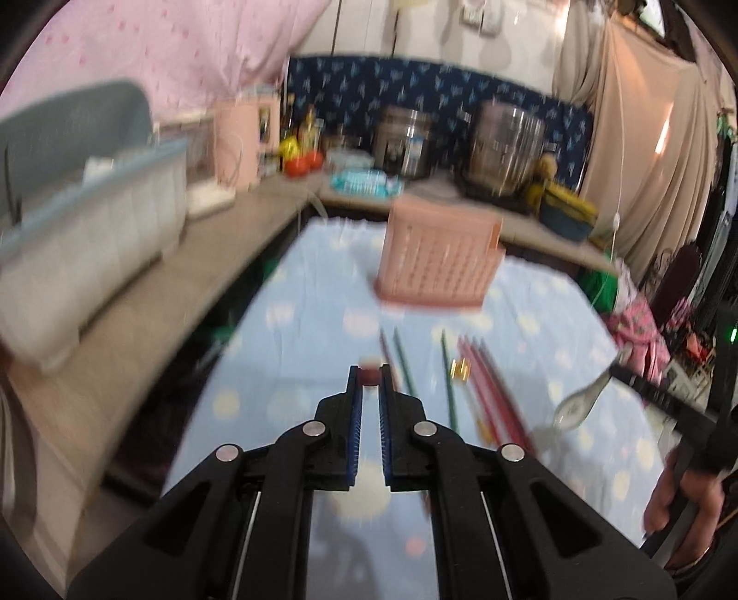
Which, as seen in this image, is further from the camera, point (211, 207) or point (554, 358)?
point (211, 207)

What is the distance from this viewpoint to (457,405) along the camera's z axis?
30.4 centimetres

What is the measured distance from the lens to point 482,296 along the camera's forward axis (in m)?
0.448

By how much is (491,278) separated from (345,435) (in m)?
0.415

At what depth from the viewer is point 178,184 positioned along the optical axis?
334mm

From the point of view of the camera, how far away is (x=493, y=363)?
14.24 inches

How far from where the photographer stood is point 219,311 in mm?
381

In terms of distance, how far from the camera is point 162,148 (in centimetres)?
26.9

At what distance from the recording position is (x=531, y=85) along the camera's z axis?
0.917 metres

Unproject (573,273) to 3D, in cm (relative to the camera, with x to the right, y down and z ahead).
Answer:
(77.0, -9.9, 87.0)

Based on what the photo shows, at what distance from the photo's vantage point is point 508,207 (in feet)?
2.892

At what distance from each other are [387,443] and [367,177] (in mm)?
812

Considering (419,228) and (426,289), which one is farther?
(426,289)

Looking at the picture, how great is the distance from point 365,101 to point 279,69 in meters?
0.432

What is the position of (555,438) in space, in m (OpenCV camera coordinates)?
(0.234, 0.175, 0.271)

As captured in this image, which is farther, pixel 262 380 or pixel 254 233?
pixel 254 233

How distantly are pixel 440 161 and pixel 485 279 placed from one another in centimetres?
99.6

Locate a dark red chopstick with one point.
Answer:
(369, 375)
